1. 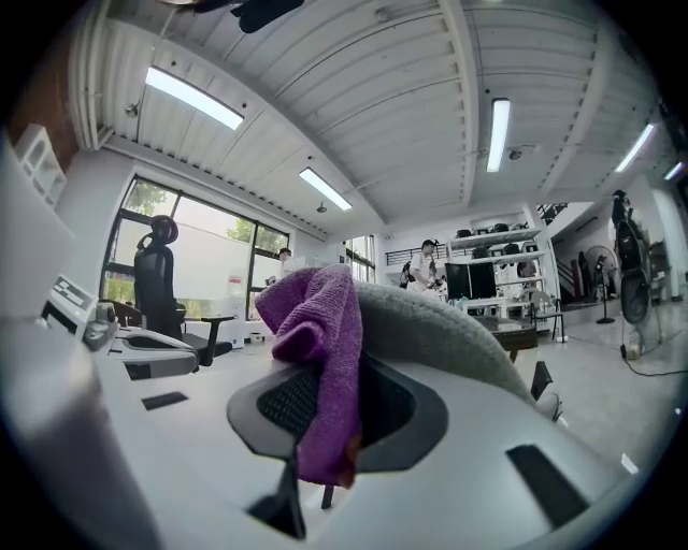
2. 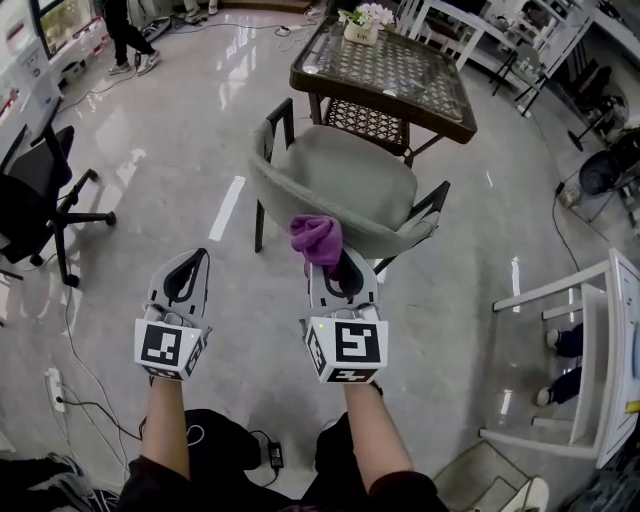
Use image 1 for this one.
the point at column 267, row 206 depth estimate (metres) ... 3.28
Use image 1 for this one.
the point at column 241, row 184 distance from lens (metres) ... 2.62
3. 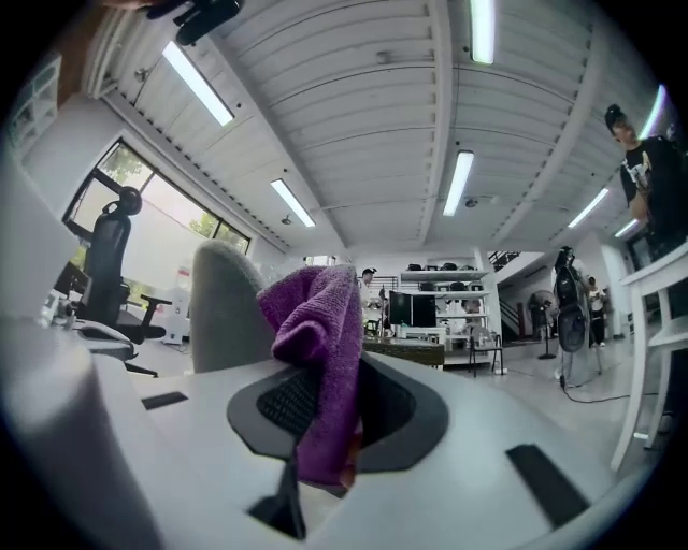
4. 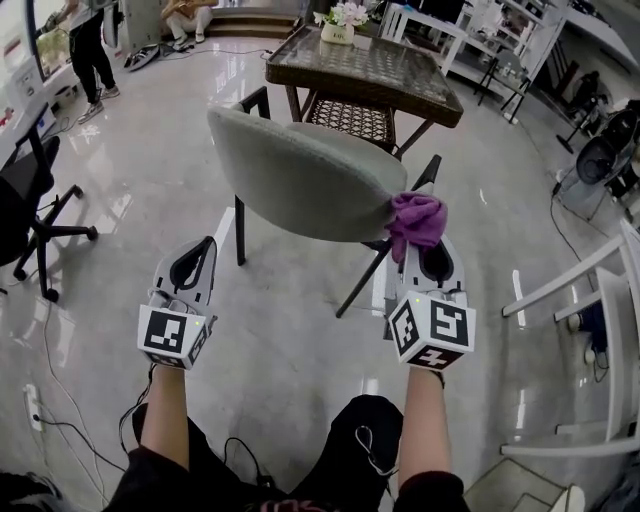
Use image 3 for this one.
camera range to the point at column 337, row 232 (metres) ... 3.70
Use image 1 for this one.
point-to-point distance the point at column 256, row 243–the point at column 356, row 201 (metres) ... 2.46
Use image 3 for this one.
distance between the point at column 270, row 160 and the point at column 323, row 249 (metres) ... 2.73
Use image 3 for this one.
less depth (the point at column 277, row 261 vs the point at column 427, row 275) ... point at column 427, row 275
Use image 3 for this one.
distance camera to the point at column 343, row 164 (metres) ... 2.20
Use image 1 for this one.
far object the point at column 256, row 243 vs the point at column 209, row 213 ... point at column 256, row 243
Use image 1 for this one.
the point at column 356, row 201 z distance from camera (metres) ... 3.40
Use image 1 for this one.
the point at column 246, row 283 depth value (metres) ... 3.22
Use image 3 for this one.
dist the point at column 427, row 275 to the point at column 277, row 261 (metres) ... 4.02
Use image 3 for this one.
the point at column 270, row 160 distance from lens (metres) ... 2.14
